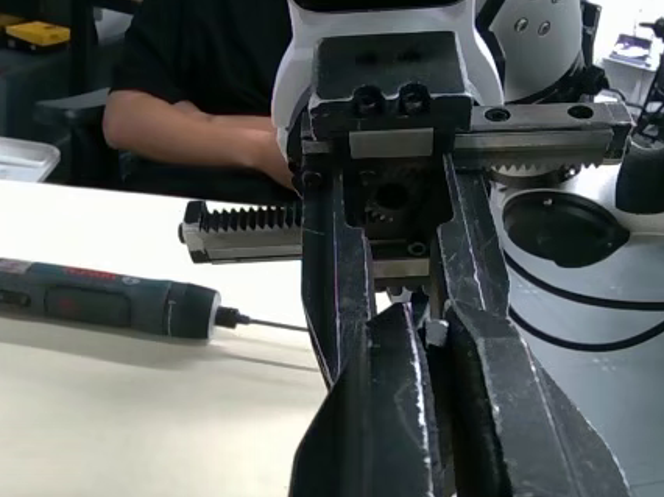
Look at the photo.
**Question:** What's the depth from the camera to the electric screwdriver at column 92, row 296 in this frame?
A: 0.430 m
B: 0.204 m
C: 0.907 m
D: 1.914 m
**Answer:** A: 0.430 m

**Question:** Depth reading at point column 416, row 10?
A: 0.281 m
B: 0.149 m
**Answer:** B: 0.149 m

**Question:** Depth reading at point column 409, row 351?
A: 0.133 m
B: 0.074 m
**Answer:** B: 0.074 m

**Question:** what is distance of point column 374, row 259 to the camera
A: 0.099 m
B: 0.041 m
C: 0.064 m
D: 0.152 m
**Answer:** D: 0.152 m

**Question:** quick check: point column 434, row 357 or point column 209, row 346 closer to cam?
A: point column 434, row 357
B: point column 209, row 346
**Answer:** A: point column 434, row 357

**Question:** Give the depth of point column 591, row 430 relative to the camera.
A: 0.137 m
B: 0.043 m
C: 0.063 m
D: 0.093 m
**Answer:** C: 0.063 m

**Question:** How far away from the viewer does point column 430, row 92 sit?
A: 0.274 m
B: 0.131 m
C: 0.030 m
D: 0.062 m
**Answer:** B: 0.131 m

